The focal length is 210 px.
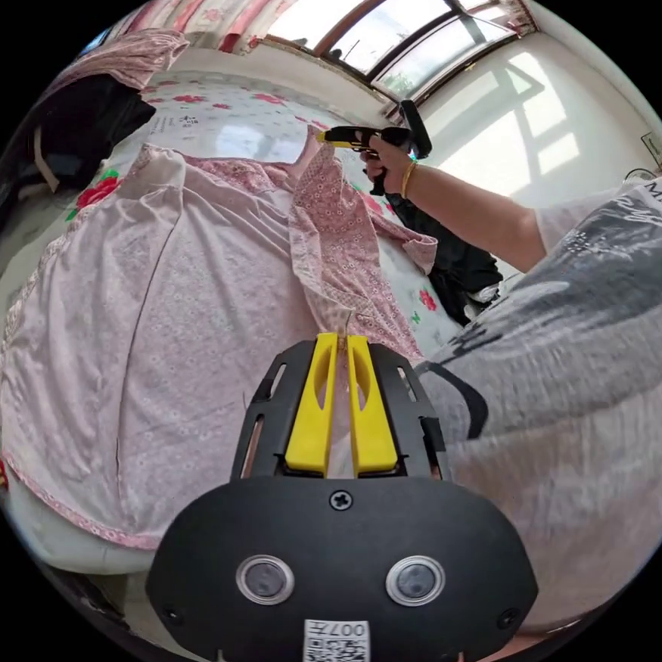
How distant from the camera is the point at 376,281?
0.49 meters

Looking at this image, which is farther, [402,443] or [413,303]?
[413,303]

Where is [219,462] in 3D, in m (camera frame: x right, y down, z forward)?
(-0.133, 0.151, 0.201)

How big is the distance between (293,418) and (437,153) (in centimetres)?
239.2

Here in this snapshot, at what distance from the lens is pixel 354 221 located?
0.48 m

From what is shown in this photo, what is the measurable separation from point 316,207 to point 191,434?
0.47 m

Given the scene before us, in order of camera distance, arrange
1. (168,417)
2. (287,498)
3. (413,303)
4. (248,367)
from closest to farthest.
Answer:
(287,498), (168,417), (248,367), (413,303)

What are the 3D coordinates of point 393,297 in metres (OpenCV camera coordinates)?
(0.150, -0.082, 0.499)

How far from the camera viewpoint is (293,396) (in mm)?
82

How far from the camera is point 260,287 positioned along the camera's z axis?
327 mm

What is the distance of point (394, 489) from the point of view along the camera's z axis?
4.6cm

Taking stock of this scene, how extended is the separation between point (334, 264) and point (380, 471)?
1.376ft

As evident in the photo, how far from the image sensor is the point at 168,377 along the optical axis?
0.700 ft

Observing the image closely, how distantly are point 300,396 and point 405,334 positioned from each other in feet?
1.41

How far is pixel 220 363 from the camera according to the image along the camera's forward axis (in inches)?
10.04

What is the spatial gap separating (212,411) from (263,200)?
0.41m

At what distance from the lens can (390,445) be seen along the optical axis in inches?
2.52

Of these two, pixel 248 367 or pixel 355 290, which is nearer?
pixel 248 367

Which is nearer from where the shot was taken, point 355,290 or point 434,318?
point 355,290

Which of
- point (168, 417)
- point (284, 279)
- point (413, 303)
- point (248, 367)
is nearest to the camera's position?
point (168, 417)

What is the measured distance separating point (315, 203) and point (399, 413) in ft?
1.57

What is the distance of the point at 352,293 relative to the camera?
425mm

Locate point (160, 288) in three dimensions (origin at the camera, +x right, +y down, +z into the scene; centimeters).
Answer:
(-23.7, -5.9, 23.8)
